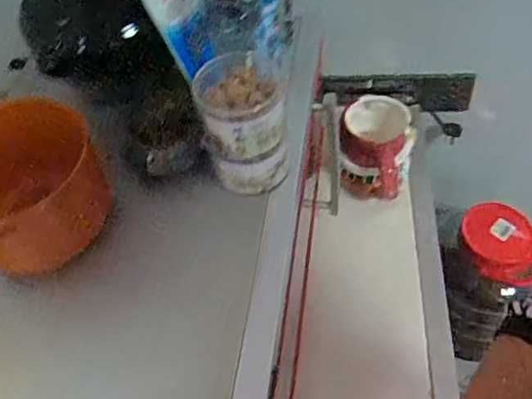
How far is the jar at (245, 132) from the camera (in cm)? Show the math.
Edges: (227, 52), (265, 193)
Actual size: about 13.1 cm
Apparent size = sqrt((265 - 227)^2 + (193 - 52)^2) = 146 px
Focal length: about 590 px
Depth = focal length * actual size / apparent size = 590 * 13.1 / 146 = 52.9 cm
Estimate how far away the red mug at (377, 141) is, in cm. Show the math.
Edges: (378, 94), (378, 199)
Actual size: about 15.2 cm
Apparent size = 199 - 94 = 105 px
Depth = focal length * actual size / apparent size = 590 * 15.2 / 105 = 85.4 cm
